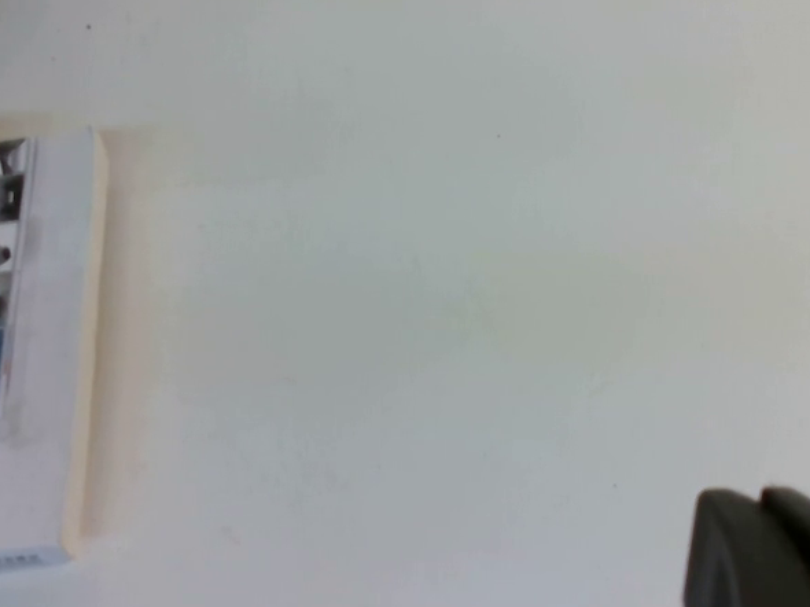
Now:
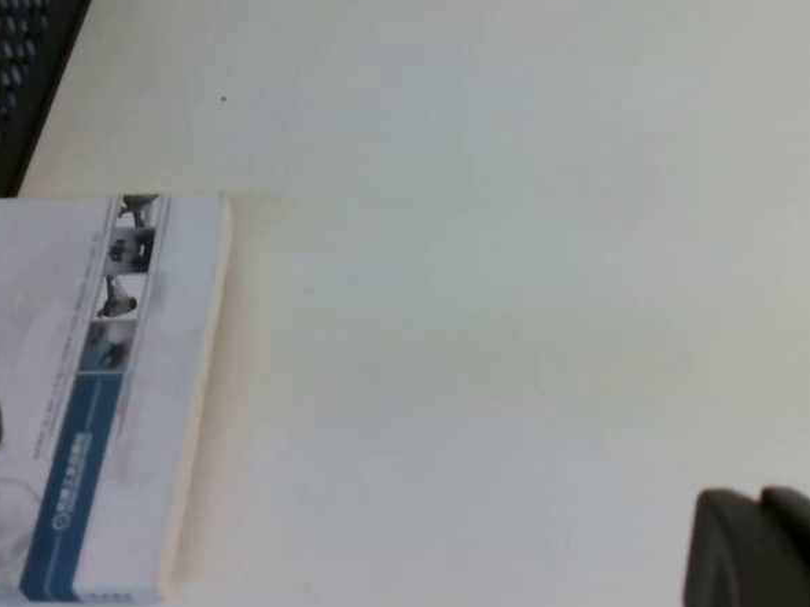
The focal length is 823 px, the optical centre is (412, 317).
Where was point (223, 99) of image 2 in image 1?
[88, 27]
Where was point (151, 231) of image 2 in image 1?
[20, 177]
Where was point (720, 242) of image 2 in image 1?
[614, 138]
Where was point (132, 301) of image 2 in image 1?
[5, 251]
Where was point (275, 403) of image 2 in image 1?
[173, 345]
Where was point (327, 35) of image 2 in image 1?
out of view
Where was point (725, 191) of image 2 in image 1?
[617, 86]
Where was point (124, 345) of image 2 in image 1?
[1, 299]
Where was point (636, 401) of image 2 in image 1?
[540, 307]
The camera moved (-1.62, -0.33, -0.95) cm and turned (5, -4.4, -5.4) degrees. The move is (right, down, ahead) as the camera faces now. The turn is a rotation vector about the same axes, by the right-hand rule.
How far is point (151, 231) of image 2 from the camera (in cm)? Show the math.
In image 1: (20, 177)
Lens distortion: small
Without the rotation = (20, 177) rotated by (-5, 4.4, 5.4) degrees = (110, 222)
Disparity in x = 110 - 151 = -41 px
Pixels from centre = 110 - 412 = -302 px
Depth = (focal length * move right - pixels from centre * move ahead) / disparity = (823 * (-1.62) - (-302) * (-0.95)) / (-41) = (-1333.26 - 286.9) / (-41) = -1620.16 / (-41) = 39.5 cm
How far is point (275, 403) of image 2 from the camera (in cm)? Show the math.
In image 1: (173, 345)
Lens distortion: small
Without the rotation = (173, 345) rotated by (-5, 4.4, 5.4) degrees = (234, 397)
Disparity in x = 234 - 275 = -41 px
Pixels from centre = 234 - 412 = -178 px
Depth = (focal length * move right - pixels from centre * move ahead) / disparity = (823 * (-1.62) - (-178) * (-0.95)) / (-41) = (-1333.26 - 169.1) / (-41) = -1502.36 / (-41) = 36.6 cm
